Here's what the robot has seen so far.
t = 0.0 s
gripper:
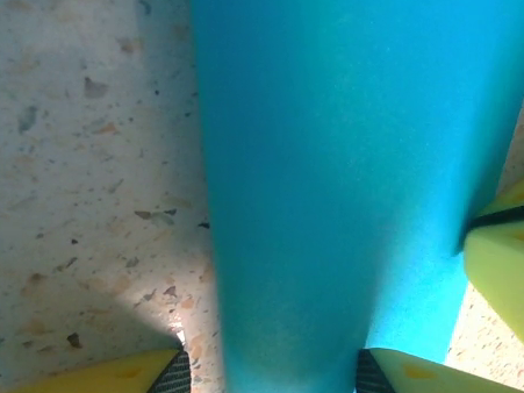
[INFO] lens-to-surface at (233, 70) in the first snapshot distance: 7 centimeters
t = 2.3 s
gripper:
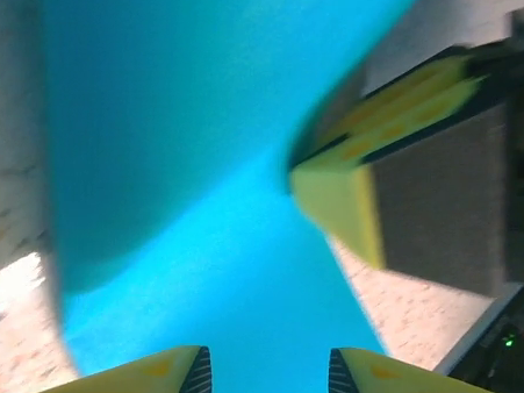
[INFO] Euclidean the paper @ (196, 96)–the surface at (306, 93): 4 centimeters
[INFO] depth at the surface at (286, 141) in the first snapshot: 7 centimeters
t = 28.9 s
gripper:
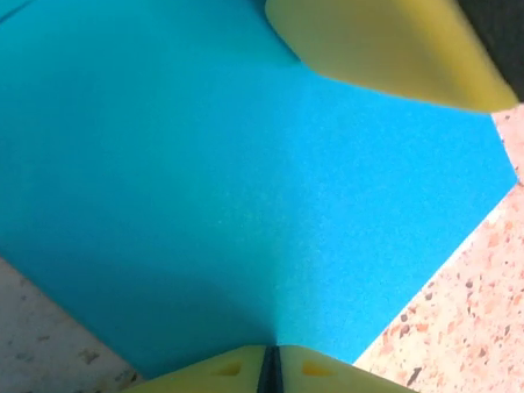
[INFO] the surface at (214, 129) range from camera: 8 centimeters
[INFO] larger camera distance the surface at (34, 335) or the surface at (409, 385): the surface at (409, 385)
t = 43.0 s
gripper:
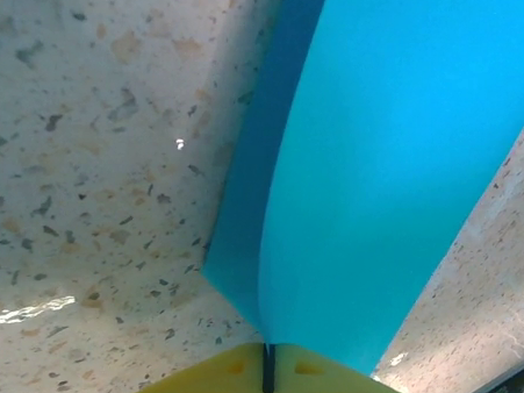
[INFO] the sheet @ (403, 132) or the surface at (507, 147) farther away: the surface at (507, 147)
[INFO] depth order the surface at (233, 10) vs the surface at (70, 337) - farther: the surface at (70, 337)
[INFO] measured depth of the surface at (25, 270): 7 centimeters
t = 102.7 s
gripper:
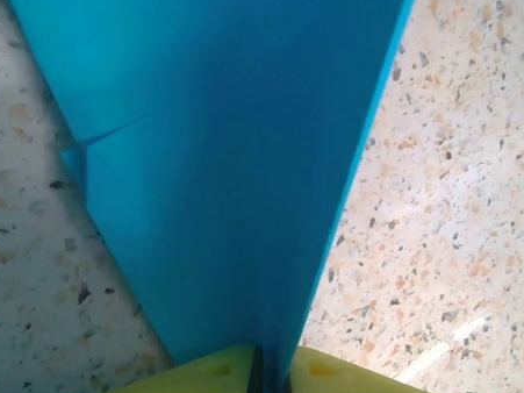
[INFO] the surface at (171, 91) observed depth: 8 centimeters
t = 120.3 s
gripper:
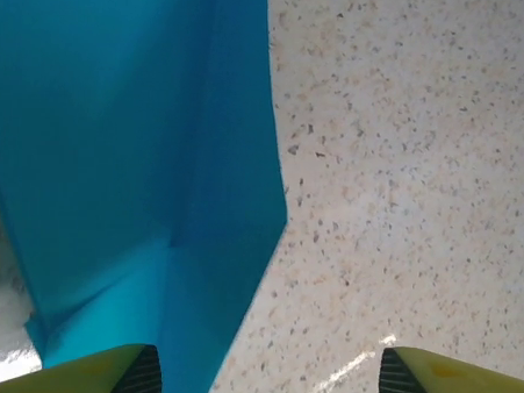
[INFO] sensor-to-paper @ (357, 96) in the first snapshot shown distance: 8 centimeters
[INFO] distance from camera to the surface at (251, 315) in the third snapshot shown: 9 centimeters
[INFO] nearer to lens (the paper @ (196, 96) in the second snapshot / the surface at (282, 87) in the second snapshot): the paper @ (196, 96) in the second snapshot
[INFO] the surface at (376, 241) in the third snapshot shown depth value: 10 centimeters
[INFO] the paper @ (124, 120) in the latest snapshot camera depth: 12 centimeters
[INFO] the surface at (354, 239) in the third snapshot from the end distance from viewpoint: 12 centimeters
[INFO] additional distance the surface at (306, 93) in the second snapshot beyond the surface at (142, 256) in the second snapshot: 2 centimeters
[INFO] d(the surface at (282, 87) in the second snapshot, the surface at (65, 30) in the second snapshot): 7 centimeters
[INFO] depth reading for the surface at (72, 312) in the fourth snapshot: 8 centimeters
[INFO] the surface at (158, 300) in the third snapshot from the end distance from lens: 10 centimeters
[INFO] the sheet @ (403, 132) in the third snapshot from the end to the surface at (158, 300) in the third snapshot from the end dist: 7 centimeters
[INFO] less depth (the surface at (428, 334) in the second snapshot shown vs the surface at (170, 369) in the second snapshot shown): the surface at (170, 369) in the second snapshot shown
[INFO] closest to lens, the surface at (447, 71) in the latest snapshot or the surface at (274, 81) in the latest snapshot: the surface at (274, 81) in the latest snapshot
